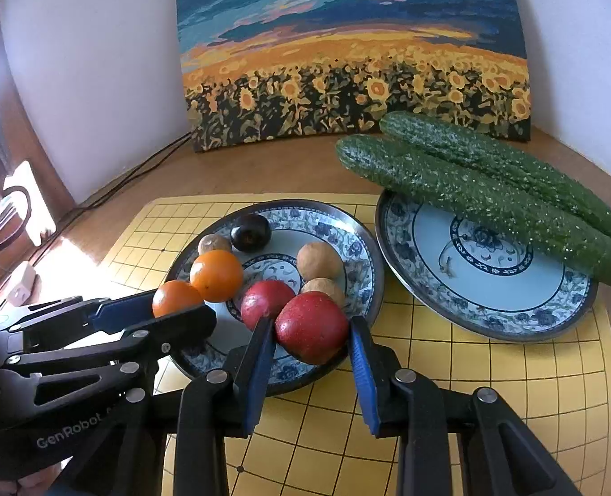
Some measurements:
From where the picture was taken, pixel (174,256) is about 223 millimeters away.
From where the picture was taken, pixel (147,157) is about 440 millimeters away.
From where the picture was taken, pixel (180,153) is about 409 millimeters away.
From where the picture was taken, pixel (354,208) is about 218 millimeters away.
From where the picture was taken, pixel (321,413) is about 119 millimeters away.
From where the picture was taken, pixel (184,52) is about 308 millimeters away.
